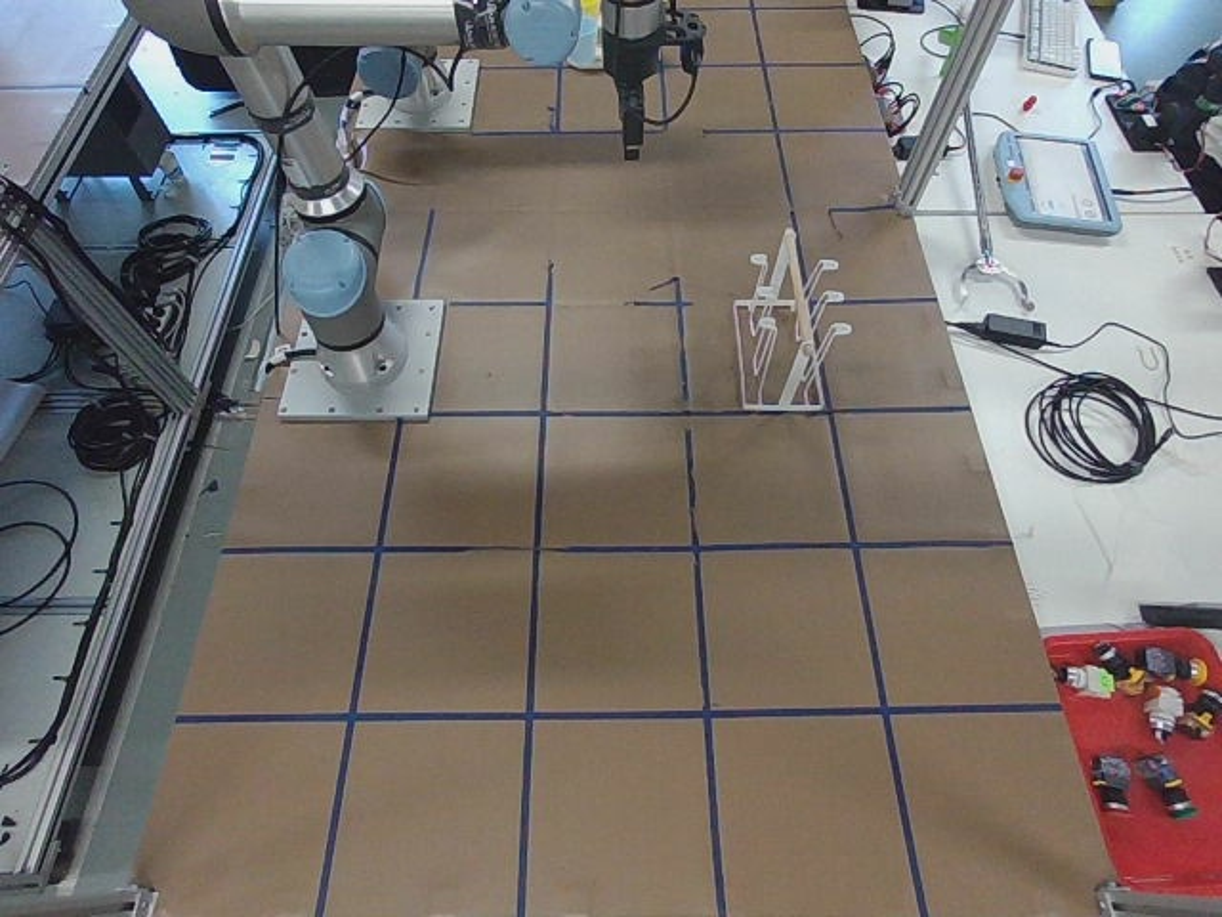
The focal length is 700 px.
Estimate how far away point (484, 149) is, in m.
1.510
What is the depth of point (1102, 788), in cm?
93.8
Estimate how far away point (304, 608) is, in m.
1.019
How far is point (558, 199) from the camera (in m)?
1.434
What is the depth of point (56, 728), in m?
1.560
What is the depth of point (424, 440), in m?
1.157
